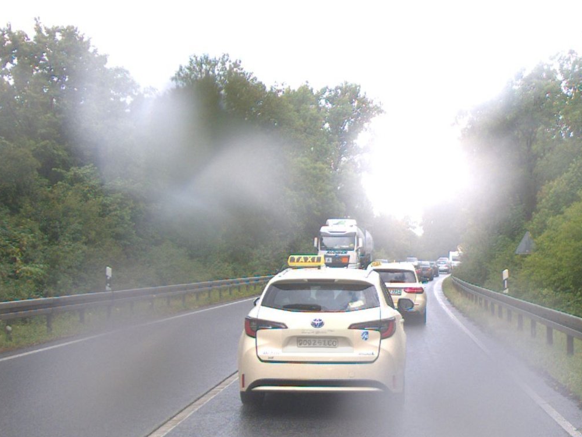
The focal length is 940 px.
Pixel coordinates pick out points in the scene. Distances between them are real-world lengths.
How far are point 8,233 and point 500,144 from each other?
1240 inches

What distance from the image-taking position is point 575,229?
24.9 metres

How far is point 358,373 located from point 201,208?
41.6m

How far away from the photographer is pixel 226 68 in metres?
59.4

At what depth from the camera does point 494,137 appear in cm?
4963

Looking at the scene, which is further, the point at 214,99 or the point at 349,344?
the point at 214,99

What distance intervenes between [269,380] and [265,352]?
0.85 feet

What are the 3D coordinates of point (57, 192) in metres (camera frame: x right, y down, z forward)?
(-7.96, -0.84, 33.29)

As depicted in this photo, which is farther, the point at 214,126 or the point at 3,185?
the point at 214,126

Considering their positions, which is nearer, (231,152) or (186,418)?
(186,418)

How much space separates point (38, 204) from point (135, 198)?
29.1 feet

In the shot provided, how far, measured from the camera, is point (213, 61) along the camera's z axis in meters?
57.6

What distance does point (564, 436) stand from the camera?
8227 mm

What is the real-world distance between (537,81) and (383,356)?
41.6 m

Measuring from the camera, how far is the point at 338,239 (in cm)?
6022

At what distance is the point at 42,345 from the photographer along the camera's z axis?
17211mm

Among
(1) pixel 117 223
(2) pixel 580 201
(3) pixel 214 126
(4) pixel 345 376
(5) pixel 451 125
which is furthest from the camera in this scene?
(3) pixel 214 126

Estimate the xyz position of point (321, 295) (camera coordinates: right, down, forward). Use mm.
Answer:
(317, 767, 9791)

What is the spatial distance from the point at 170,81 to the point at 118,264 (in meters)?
31.8

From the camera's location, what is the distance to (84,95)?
124ft

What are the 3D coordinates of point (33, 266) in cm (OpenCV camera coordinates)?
(-603, 109, 2280)

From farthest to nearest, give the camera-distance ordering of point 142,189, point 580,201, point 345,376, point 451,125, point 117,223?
1. point 451,125
2. point 142,189
3. point 117,223
4. point 580,201
5. point 345,376

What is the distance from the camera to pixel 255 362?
9.09 m
